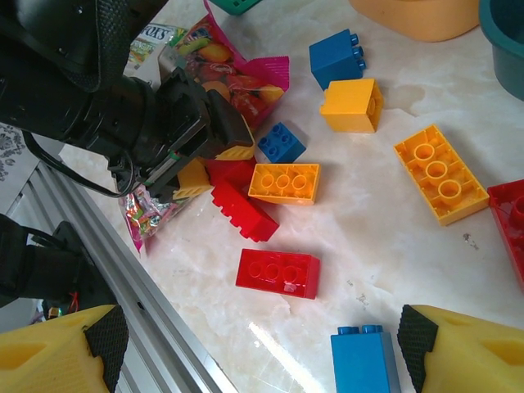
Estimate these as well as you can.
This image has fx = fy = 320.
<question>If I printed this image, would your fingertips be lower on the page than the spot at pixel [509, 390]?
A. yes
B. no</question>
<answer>B. no</answer>
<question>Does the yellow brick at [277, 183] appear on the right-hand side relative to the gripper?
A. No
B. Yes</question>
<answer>B. Yes</answer>
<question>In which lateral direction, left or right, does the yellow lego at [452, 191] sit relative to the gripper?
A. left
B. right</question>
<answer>B. right</answer>
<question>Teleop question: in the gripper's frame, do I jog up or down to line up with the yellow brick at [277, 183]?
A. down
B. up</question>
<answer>A. down</answer>
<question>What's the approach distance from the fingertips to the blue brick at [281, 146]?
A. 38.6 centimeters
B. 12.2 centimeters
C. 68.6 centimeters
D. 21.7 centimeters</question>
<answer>D. 21.7 centimeters</answer>
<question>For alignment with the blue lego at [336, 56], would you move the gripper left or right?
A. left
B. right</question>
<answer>B. right</answer>
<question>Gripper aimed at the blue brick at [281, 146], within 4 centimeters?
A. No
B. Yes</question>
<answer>B. Yes</answer>
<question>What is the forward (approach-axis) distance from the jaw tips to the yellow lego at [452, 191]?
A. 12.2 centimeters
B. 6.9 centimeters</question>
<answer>A. 12.2 centimeters</answer>
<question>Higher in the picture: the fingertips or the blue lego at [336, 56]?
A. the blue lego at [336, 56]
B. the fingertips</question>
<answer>A. the blue lego at [336, 56]</answer>
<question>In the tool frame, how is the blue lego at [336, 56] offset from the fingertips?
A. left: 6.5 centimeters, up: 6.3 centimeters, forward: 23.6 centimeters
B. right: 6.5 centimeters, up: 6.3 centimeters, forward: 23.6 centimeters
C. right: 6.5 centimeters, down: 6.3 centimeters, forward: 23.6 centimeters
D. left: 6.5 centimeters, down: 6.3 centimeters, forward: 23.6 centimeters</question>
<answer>B. right: 6.5 centimeters, up: 6.3 centimeters, forward: 23.6 centimeters</answer>
